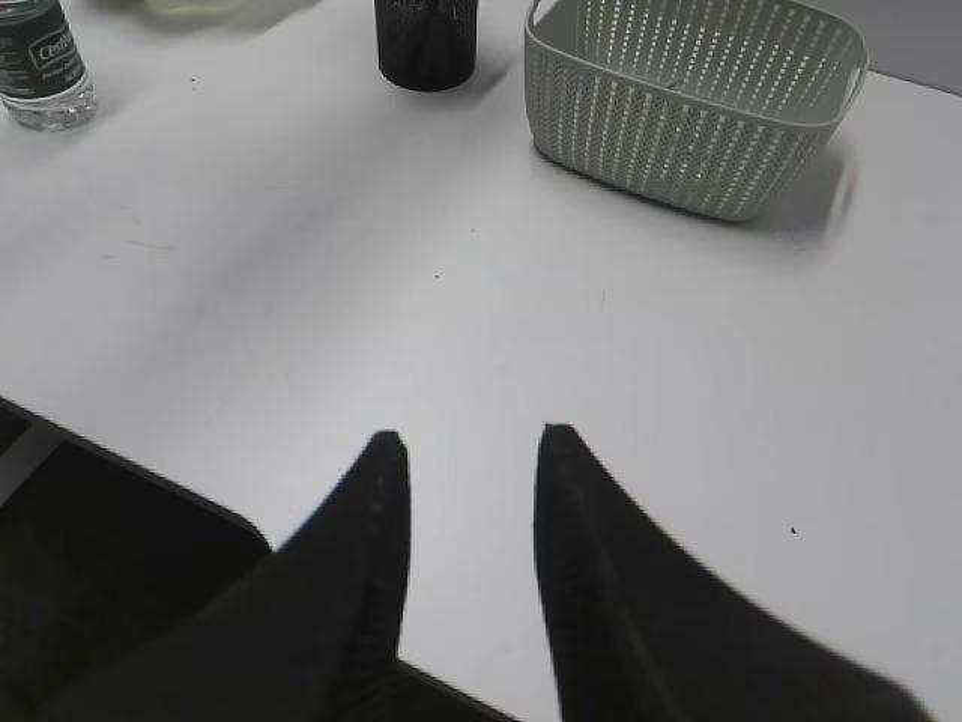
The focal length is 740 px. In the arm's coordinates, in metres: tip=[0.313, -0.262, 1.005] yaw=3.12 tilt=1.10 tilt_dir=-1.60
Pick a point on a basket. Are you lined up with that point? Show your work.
Basket: pixel (677, 136)
Going straight down, the gripper lands: below the picture
Offset right in the picture: about 0.126 m
Offset up in the picture: about 0.310 m
Picture right, in the arm's axes = (cos(yaw), sin(yaw)) = (cos(3.12), sin(3.12)) = (-1.000, 0.022)
Picture up, in the arm's axes = (-sin(yaw), cos(yaw)) = (-0.022, -1.000)
Move = offset right * picture right + offset up * picture up = 0.126 * (-1.000, 0.022) + 0.310 * (-0.022, -1.000) = (-0.133, -0.307) m
Target = tip + move = (0.313, -0.262) + (-0.133, -0.307) = (0.180, -0.569) m
Length of the move = sqrt((-0.133)^2 + (-0.307)^2) = 0.335 m
Lined up (within 0.02 m)? 0.335 >= 0.02, so no
